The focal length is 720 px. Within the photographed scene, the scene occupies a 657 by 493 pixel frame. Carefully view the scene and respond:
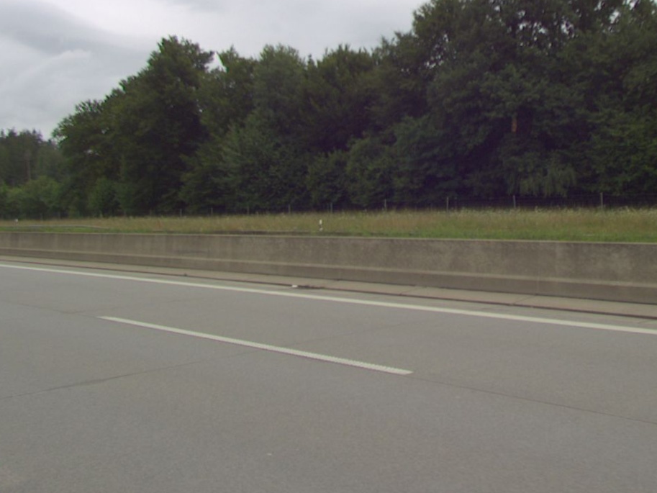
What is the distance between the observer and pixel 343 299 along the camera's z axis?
12.8 m

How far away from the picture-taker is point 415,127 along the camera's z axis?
184 ft

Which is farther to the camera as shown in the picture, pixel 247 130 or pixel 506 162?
pixel 247 130

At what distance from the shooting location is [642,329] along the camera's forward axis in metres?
8.61

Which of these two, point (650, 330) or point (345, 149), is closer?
point (650, 330)

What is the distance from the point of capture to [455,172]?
57.9m

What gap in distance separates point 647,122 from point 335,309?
4203 centimetres

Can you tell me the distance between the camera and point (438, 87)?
2069 inches

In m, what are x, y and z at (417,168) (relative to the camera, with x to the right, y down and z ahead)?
(7.32, -6.26, 58.39)

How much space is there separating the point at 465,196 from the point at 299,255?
4441 centimetres

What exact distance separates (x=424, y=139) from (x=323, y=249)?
4164 cm

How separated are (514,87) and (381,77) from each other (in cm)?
1809

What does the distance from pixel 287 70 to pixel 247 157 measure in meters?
10.6

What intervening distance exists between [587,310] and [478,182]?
146 feet

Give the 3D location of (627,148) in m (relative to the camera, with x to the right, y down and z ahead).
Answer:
(19.66, -6.23, 45.22)

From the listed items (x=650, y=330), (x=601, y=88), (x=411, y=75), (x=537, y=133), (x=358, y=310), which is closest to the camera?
(x=650, y=330)

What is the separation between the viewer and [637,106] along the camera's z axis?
46468 mm

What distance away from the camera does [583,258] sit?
11.4m

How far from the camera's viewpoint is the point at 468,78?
51.4 m

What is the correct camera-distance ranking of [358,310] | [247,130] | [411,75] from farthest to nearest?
[247,130], [411,75], [358,310]

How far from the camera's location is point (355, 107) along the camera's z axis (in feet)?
232

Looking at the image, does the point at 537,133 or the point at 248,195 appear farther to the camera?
the point at 248,195

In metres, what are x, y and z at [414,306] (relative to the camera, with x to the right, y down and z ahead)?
(1.38, 0.94, 11.47)
